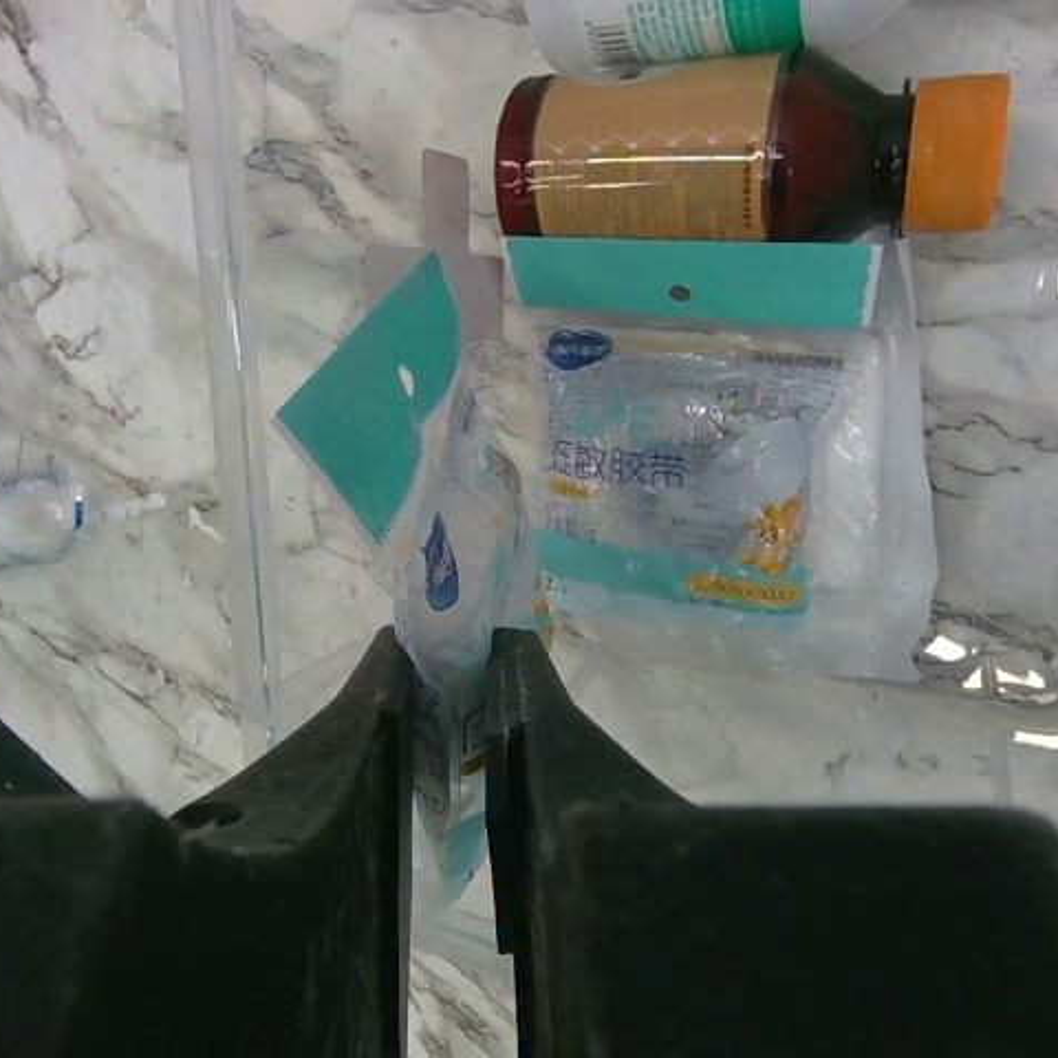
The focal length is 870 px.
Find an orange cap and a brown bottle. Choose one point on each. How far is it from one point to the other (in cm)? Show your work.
Orange cap: at (959, 115), depth ≈ 15.8 cm
Brown bottle: at (783, 148), depth ≈ 16.3 cm
Offset in the image plane ≈ 3.1 cm
Depth offset = 16.3 − 15.8 = 0.5 cm
Distance = √(offset in the image plane² + depth offset²) = √(3.1² + 0.5²) = 3.1 cm
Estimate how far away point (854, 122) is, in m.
0.163
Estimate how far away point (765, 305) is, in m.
0.179
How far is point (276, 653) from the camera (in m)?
0.322
